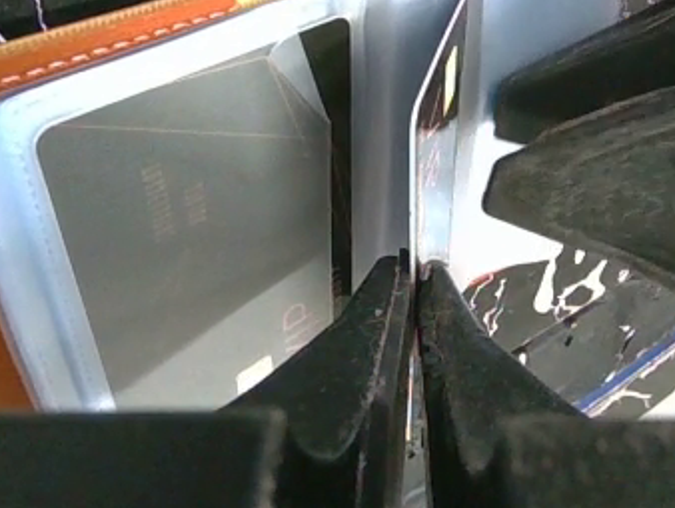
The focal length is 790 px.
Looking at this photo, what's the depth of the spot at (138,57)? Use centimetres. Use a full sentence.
From the viewpoint of this photo, the spot at (138,57) is 11.0 cm away.
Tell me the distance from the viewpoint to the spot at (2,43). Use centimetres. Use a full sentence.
The distance from the camera to the spot at (2,43) is 10.6 cm.
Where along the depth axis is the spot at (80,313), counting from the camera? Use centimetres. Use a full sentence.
In this image, the depth of the spot at (80,313) is roughly 12.6 cm.
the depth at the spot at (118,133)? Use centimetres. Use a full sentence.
The camera sees the spot at (118,133) at a depth of 11.4 cm.
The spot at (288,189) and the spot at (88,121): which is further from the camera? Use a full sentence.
Between the spot at (288,189) and the spot at (88,121), the more distant from the lens is the spot at (288,189).
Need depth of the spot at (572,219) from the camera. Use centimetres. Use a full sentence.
The range from the camera to the spot at (572,219) is 14.0 cm.
